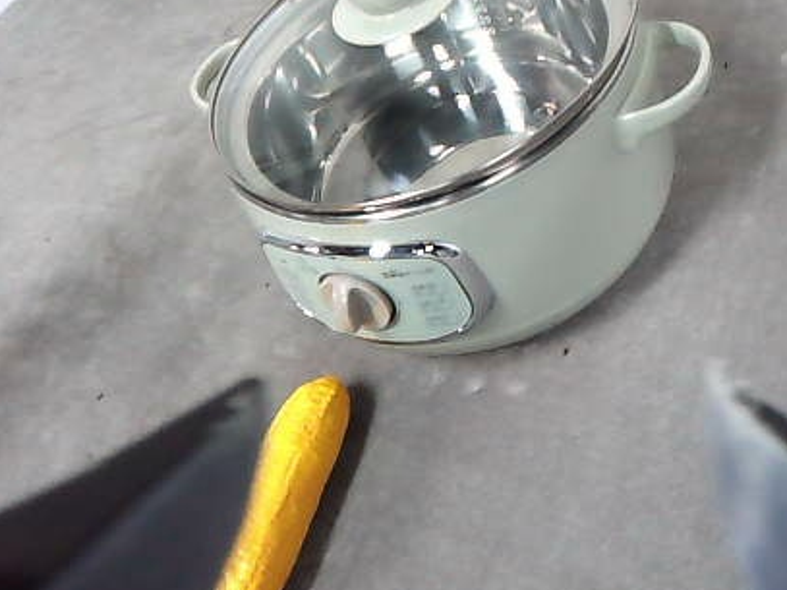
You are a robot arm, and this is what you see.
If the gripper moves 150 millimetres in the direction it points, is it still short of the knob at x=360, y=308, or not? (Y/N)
Y
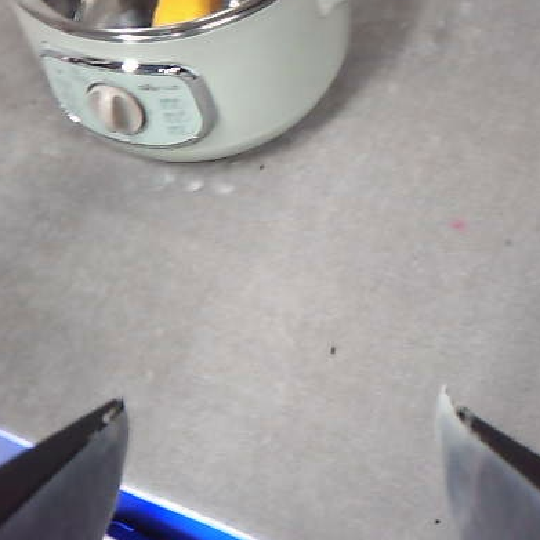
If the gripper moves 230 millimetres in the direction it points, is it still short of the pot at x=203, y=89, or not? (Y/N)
Y
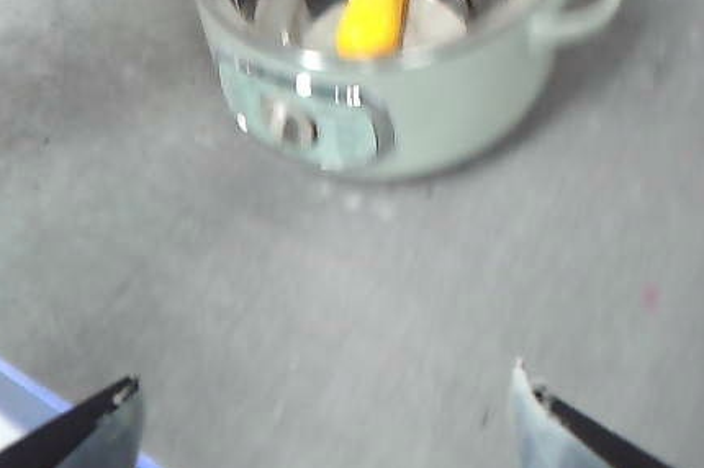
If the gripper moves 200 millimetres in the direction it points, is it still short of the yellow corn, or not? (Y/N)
Y
